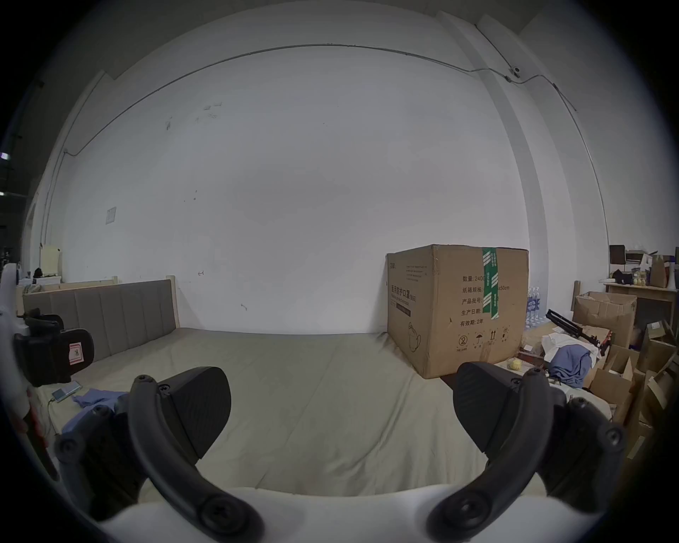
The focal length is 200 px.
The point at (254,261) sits one hundred twenty-one centimetres from the camera.
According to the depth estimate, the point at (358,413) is forty-eight centimetres from the camera.
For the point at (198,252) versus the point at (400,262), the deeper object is the point at (198,252).
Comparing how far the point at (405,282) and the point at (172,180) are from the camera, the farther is the point at (172,180).
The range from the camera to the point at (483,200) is one hundred twenty-five centimetres.
